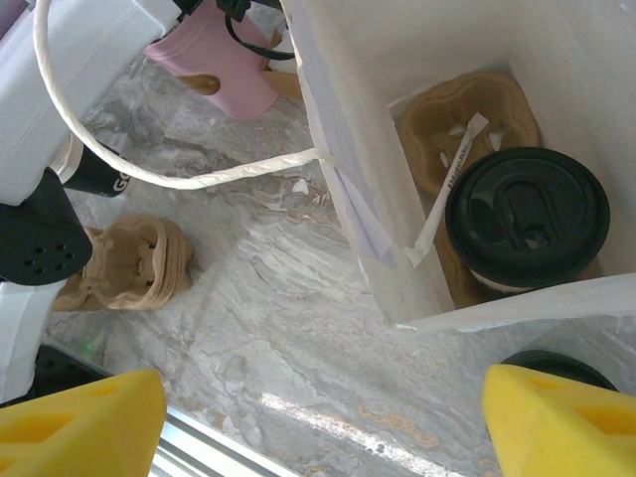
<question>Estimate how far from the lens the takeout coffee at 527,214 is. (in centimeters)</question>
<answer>22.2cm</answer>
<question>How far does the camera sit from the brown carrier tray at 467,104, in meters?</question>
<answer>0.356m</answer>
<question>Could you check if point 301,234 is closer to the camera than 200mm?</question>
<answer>no</answer>
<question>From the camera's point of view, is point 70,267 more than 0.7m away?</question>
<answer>no</answer>
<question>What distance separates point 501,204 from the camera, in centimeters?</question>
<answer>22.9cm</answer>
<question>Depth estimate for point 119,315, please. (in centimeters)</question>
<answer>53.4cm</answer>
